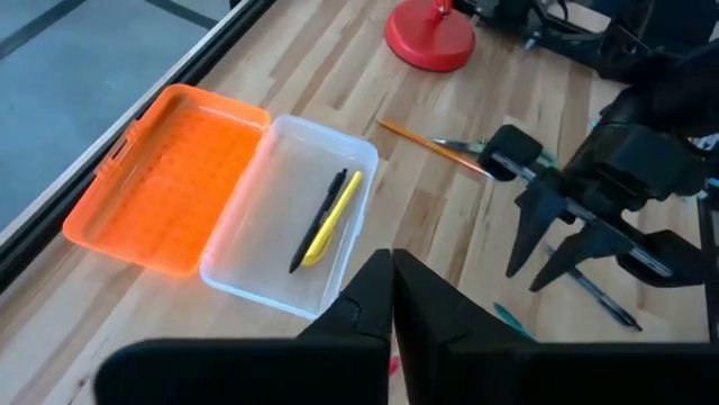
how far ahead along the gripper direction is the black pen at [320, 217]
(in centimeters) 29.6 centimeters
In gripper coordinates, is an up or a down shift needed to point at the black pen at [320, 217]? down
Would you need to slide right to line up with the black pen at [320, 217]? no
